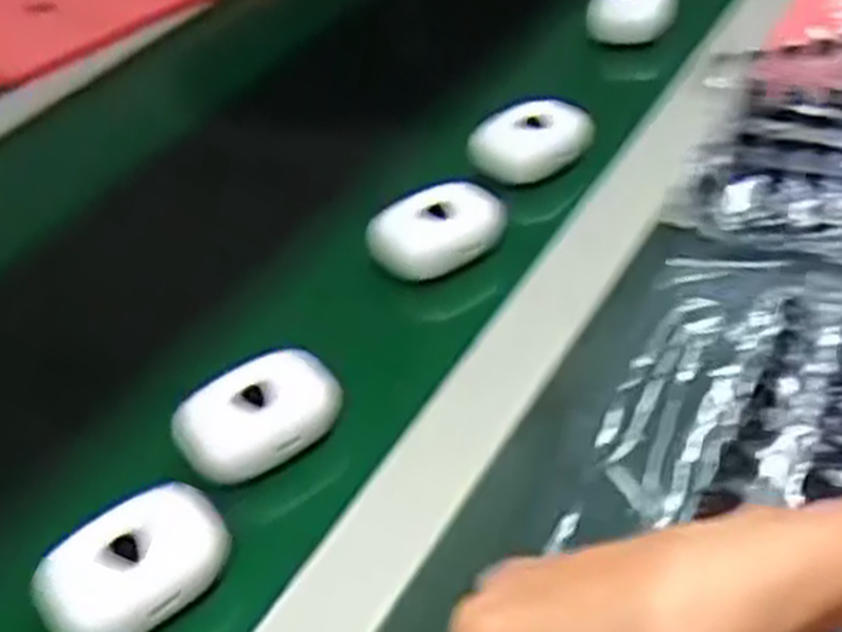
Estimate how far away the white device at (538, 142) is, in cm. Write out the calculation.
Opposite edges: (474, 167), (588, 114)
True size ≈ 6.9 cm
Size in pixels = √((588 − 474)² + (167 − 114)²) = 126 px
Focal length ≈ 1060 px
Depth = focal length × true size / size in pixels = 1060 × 6.9 / 126 = 58.0 cm
